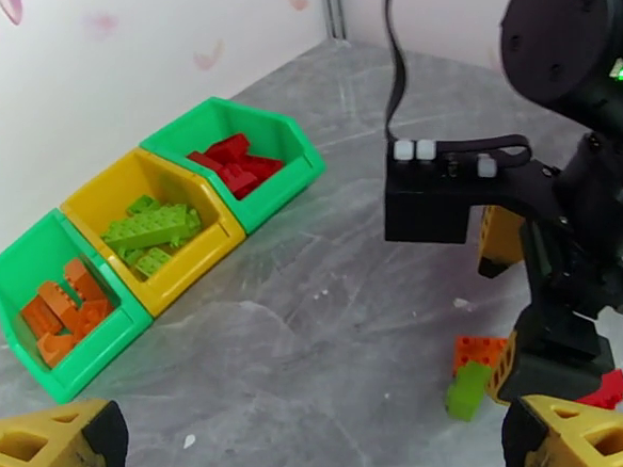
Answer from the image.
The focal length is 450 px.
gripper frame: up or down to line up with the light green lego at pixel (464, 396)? It's down.
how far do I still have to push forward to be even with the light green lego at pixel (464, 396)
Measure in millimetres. I'd say 122 mm.
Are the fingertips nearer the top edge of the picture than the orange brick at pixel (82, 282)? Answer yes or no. No.
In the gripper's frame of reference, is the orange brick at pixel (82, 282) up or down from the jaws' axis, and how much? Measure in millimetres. You'd move 157 mm down.
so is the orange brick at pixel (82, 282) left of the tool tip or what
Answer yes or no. yes
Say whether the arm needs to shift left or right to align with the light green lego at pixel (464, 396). right
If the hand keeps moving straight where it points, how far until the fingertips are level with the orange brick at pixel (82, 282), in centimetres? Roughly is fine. 25 cm.
